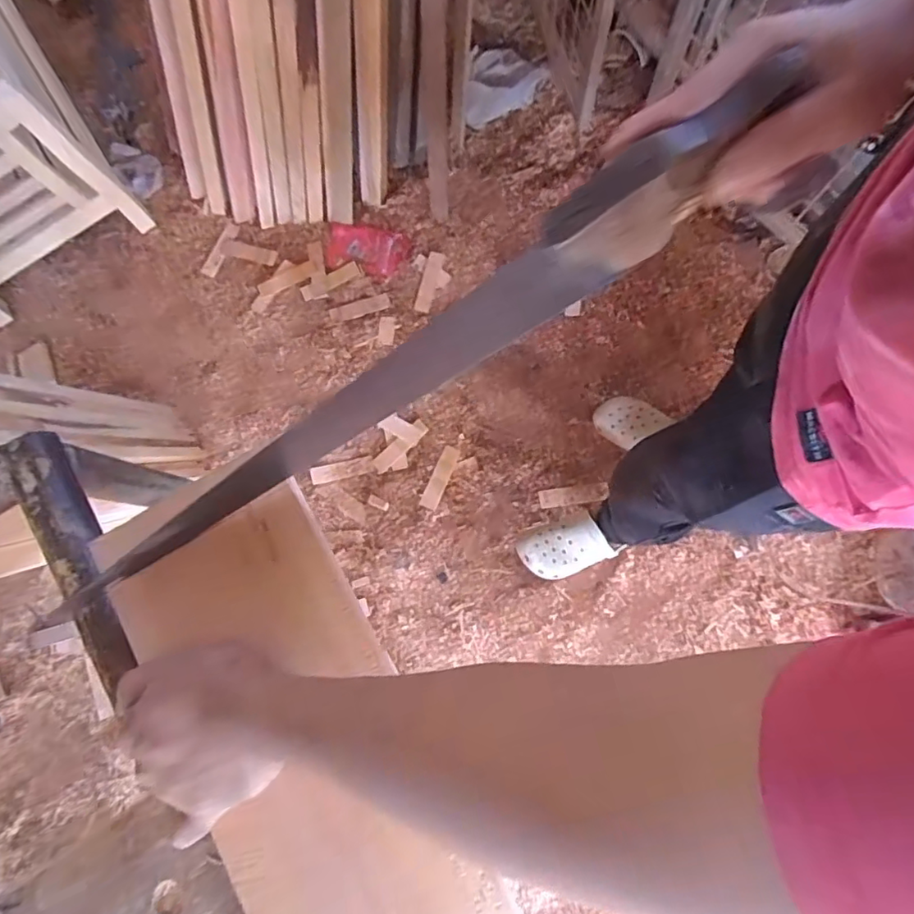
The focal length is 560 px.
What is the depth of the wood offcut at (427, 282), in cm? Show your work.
Edges: (438, 252), (422, 313)
Real span ≈ 15.3 cm
Apparent span = √((438 − 422)² + (313 − 252)²) = 63 px
Depth = focal length × real span ÷ apparent span = 560 × 15.3 ÷ 63 = 136.0 cm
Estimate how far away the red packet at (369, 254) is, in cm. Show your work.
Edges: (326, 237), (408, 257)
Real span ≈ 20.8 cm
Apparent span = √((408 − 326)² + (257 − 237)²) = 84 px
Depth = focal length × real span ÷ apparent span = 560 × 20.8 ÷ 84 = 138.7 cm
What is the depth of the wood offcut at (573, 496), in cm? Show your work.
Edges: (538, 501), (607, 492)
Real span ≈ 15.7 cm
Apparent span = √((607 − 538)² + (501 − 492)²) = 70 px
Depth = focal length × real span ÷ apparent span = 560 × 15.7 ÷ 70 = 125.6 cm
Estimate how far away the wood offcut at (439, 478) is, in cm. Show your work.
Edges: (454, 447), (425, 509)
Real span ≈ 15.5 cm
Apparent span = √((454 − 425)² + (509 − 447)²) = 68 px
Depth = focal length × real span ÷ apparent span = 560 × 15.5 ÷ 68 = 127.6 cm
